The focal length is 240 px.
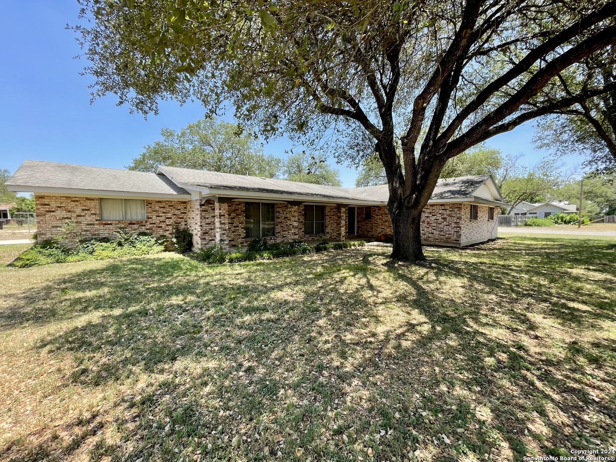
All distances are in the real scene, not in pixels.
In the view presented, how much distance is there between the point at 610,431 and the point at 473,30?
6.27m

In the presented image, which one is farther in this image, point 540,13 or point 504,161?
point 504,161

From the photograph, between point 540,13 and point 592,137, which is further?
point 592,137

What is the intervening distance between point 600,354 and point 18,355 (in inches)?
280

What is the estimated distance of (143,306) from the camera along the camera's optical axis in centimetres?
443

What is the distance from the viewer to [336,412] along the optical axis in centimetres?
210

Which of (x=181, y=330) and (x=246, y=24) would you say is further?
(x=246, y=24)

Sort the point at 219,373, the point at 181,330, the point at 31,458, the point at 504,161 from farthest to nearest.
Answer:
1. the point at 504,161
2. the point at 181,330
3. the point at 219,373
4. the point at 31,458

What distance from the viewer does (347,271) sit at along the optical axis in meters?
7.03

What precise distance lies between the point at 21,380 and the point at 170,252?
808 centimetres

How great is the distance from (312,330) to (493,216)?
1750cm

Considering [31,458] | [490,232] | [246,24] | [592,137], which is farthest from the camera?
[490,232]

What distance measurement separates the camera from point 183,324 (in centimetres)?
374

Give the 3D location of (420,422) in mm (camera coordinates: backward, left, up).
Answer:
(-1980, -932, -1586)

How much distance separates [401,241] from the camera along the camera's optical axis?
8.33 metres

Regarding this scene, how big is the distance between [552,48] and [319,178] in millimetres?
30390

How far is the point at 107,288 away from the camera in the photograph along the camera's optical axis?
5.45m

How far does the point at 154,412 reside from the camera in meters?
2.10

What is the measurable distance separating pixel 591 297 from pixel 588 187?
188ft

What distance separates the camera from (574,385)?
7.90 feet

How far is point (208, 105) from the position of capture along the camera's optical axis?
5.97 metres

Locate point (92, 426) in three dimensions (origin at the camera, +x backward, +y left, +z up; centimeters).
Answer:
(-196, 178, -161)

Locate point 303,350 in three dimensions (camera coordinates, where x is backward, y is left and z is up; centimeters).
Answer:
(-304, 5, -153)
